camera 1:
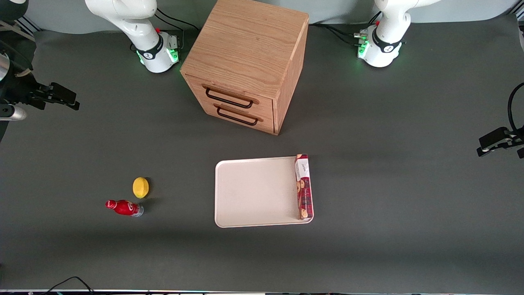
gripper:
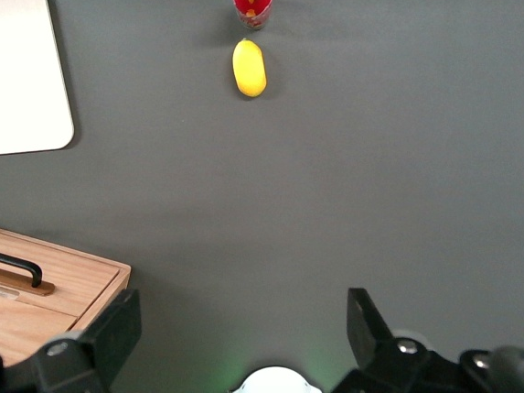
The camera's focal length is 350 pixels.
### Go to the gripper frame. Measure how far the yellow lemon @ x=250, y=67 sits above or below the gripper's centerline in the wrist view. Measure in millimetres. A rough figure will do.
up: 164 mm

